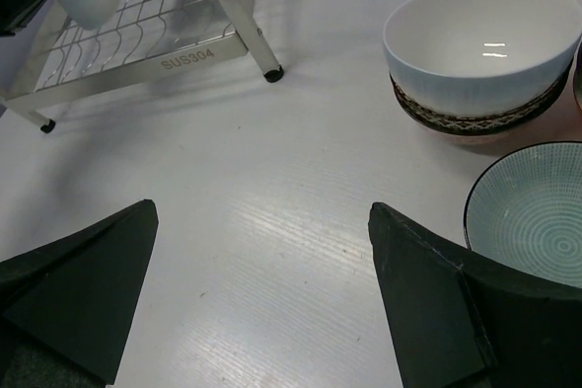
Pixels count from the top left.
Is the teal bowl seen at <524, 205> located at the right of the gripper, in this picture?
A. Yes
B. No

A. Yes

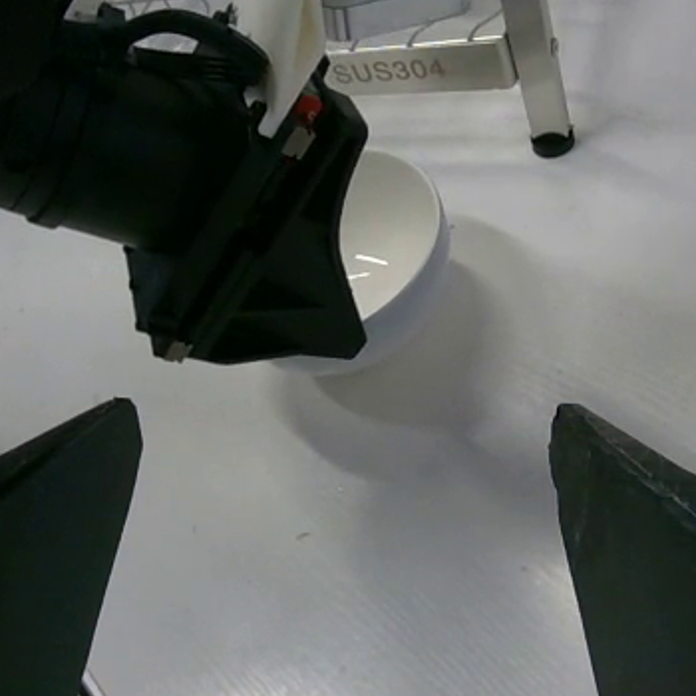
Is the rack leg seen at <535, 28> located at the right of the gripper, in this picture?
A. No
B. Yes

B. Yes

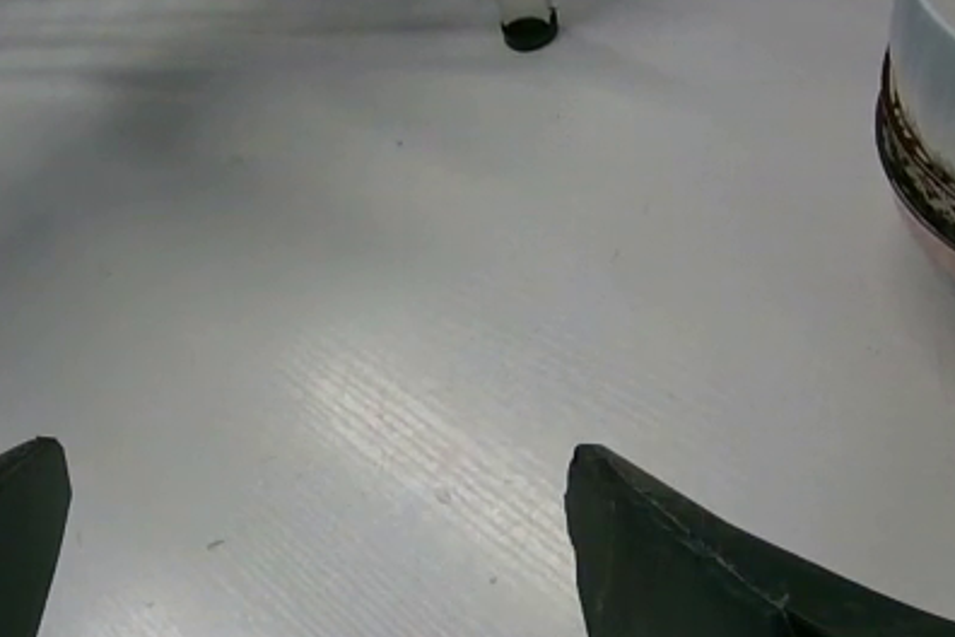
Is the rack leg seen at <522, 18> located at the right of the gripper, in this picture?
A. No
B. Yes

B. Yes

